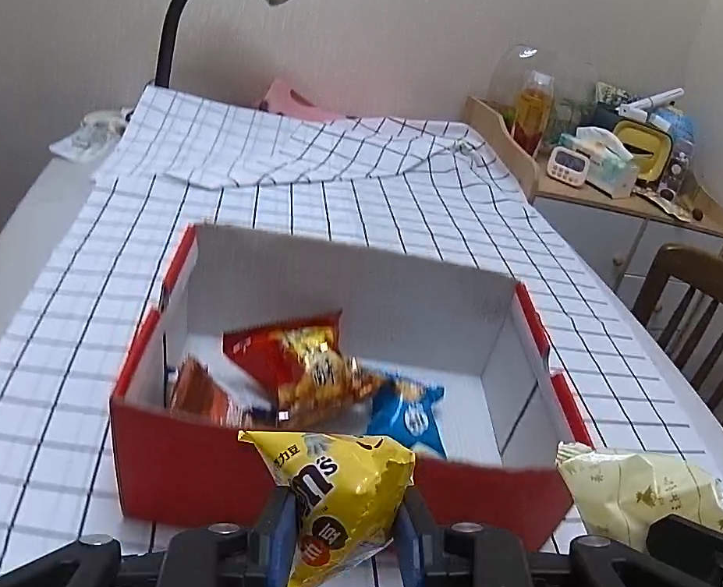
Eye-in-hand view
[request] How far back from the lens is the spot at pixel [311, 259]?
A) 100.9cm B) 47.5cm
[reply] B
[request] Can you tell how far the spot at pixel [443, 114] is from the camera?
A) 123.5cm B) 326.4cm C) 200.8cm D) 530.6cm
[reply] A
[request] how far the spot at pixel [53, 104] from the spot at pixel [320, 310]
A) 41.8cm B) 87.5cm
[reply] B
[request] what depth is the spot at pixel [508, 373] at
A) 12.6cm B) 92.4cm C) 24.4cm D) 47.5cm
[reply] D
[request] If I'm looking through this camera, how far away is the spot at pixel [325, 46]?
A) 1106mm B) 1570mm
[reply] A
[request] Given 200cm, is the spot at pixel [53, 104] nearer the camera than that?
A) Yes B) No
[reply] A
